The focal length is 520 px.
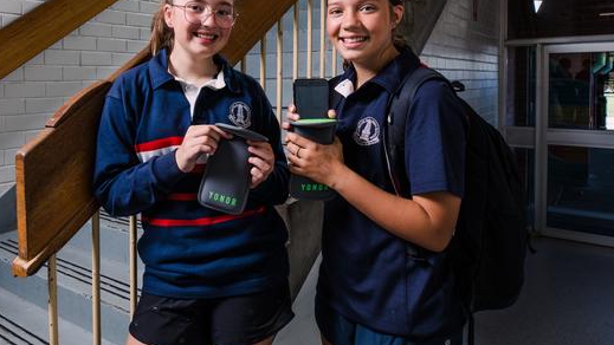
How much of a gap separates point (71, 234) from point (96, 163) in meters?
0.16

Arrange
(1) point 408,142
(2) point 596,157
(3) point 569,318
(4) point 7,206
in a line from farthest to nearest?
(2) point 596,157, (3) point 569,318, (4) point 7,206, (1) point 408,142

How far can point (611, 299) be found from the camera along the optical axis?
4.00 meters

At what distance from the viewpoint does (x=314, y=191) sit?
112 cm

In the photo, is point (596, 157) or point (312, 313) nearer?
point (312, 313)

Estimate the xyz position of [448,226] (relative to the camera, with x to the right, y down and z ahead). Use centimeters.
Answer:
(29, 11, 110)

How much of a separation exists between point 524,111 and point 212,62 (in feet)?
17.9

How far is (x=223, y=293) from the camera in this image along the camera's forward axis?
1095 mm

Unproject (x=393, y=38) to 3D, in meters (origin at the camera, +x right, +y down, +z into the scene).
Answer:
(0.20, -0.32, 1.26)

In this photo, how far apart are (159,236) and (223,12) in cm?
50

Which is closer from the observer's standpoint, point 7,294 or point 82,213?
point 82,213

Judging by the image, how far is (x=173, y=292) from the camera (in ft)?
3.50

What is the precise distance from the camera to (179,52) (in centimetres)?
114

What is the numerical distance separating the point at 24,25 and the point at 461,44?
10.8 ft

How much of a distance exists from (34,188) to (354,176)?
0.63 m

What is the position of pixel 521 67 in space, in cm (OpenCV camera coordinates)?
(236, -116, 594)

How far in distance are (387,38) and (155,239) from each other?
2.22 feet

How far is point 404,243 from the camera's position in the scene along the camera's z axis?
44.8 inches

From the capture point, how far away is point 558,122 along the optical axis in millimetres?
5731

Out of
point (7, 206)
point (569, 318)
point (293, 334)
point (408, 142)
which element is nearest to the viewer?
point (408, 142)

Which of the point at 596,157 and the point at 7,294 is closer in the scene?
the point at 7,294

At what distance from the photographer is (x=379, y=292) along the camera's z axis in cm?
115

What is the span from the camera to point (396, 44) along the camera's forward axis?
1.26 m
